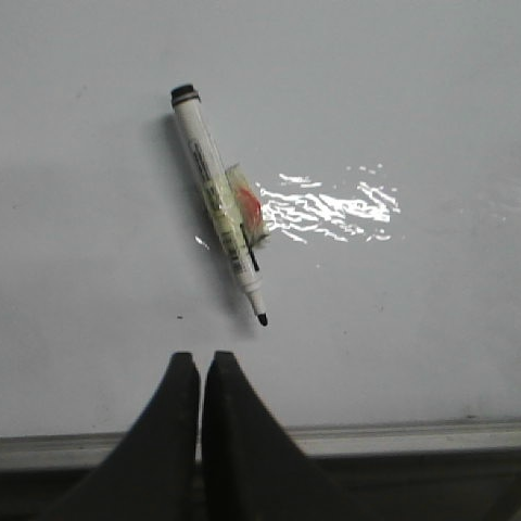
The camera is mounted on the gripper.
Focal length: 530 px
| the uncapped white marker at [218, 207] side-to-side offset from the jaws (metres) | right 0.011 |
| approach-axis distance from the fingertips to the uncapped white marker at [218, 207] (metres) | 0.166 |
